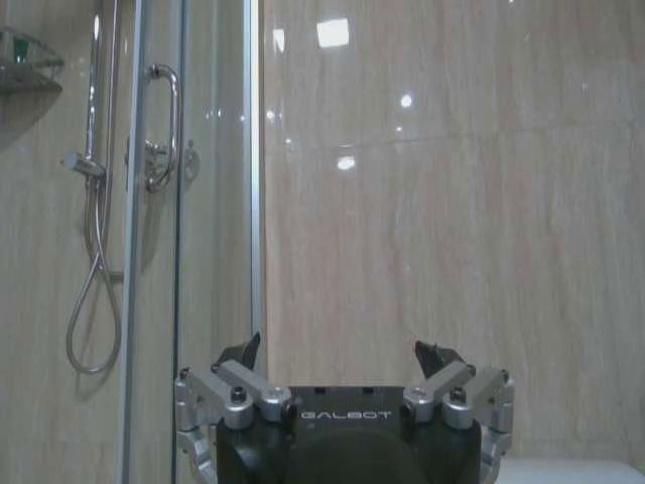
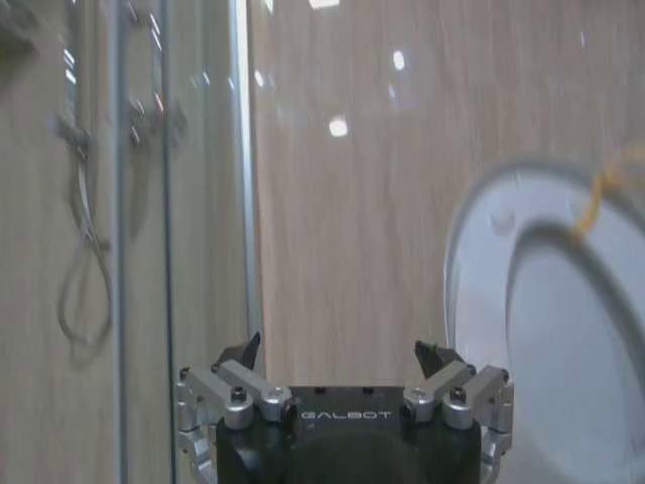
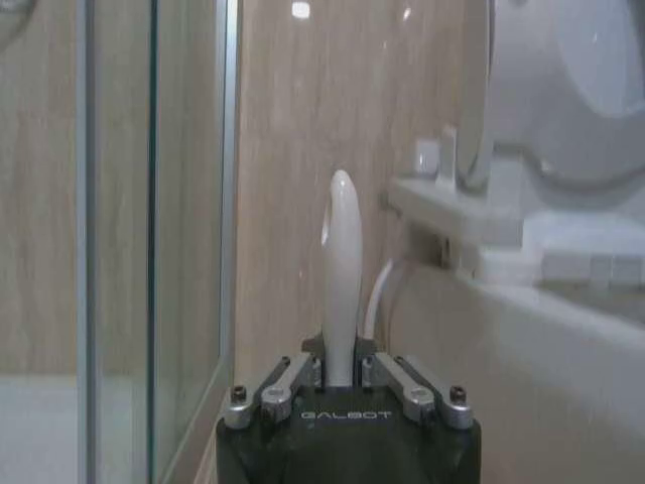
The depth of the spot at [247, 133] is 73.0 cm.
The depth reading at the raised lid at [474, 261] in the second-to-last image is 56.3 cm.
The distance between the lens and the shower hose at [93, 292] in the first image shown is 88.2 cm.
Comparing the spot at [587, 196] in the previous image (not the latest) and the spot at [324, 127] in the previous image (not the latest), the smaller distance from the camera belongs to the spot at [587, 196] in the previous image (not the latest).
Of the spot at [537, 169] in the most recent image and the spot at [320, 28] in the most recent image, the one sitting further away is the spot at [320, 28] in the most recent image.
